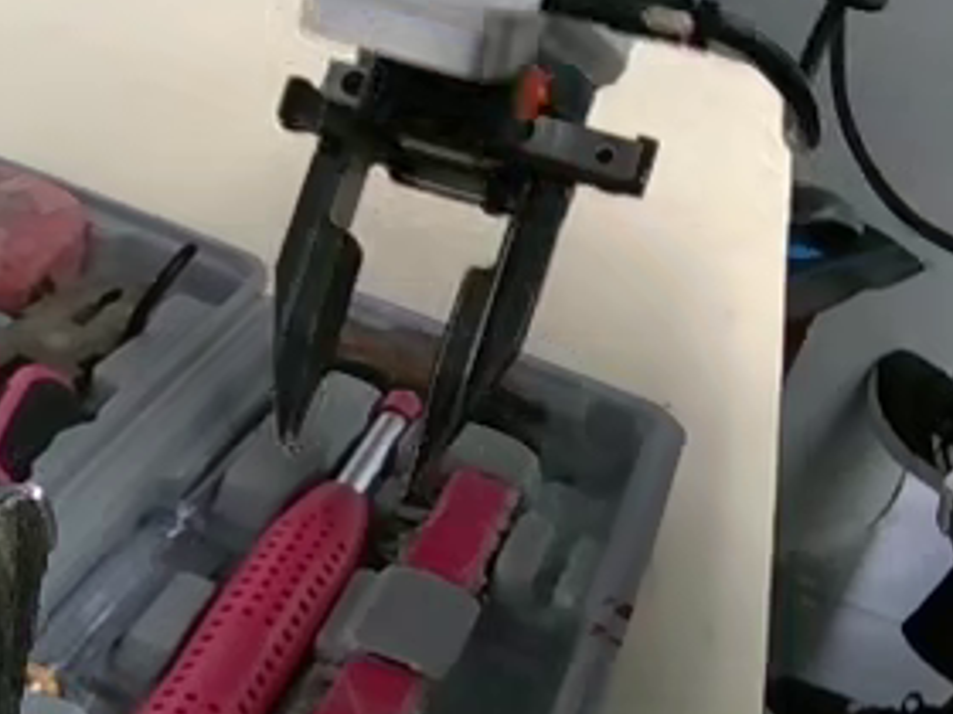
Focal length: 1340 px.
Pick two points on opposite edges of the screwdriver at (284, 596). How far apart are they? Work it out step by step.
Physical span ≈ 1.9 cm
Opposite edges: (243, 565), (322, 624)
Apparent span = √((322 − 243)² + (624 − 565)²) = 99 px
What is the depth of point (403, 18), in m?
0.25
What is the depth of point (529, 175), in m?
0.30
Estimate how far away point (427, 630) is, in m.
0.27
